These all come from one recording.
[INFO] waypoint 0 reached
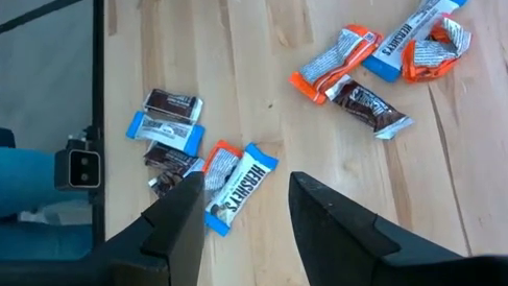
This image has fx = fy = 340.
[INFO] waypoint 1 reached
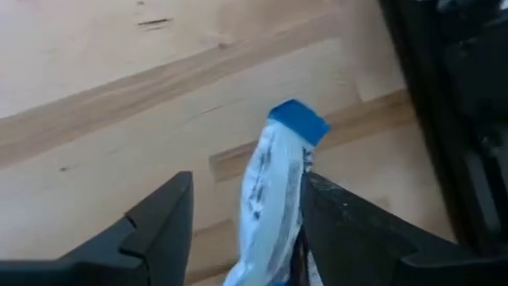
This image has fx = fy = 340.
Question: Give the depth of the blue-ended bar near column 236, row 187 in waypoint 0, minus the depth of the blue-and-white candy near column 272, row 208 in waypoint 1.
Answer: 20.0 cm

